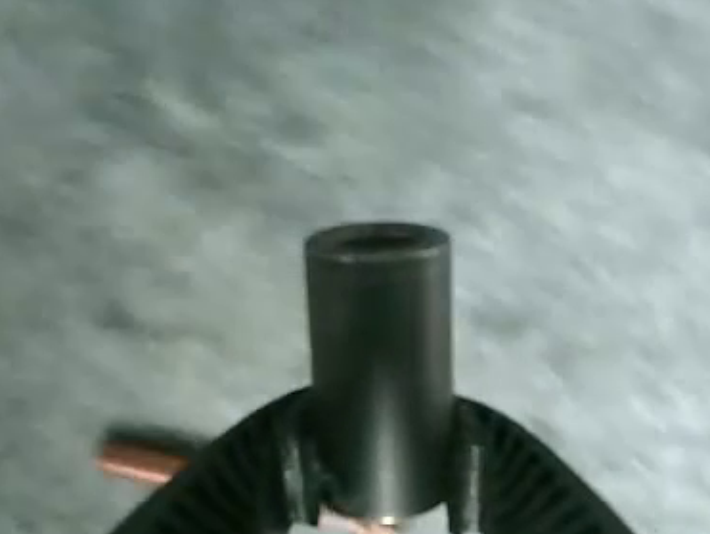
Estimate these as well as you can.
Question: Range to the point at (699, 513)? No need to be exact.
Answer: 213 mm

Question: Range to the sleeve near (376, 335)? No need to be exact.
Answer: 111 mm

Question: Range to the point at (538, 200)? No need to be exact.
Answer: 193 mm

